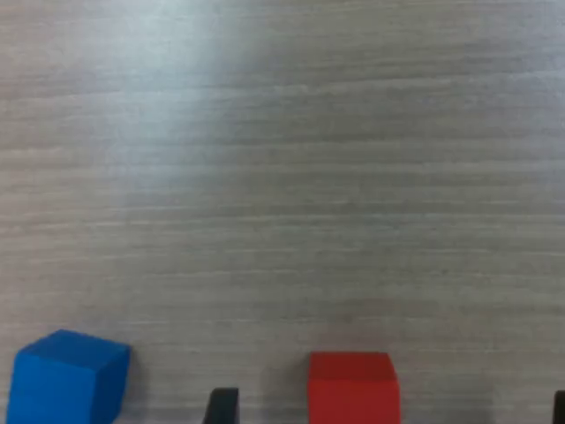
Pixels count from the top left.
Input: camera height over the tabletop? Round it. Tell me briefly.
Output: The camera is 7 inches above the tabletop.
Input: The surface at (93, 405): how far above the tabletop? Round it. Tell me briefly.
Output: Relative to the tabletop, the height of the surface at (93, 405) is 1 inch.
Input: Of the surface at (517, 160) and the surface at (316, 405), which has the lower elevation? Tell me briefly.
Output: Of the surface at (517, 160) and the surface at (316, 405), the surface at (517, 160) is lower.
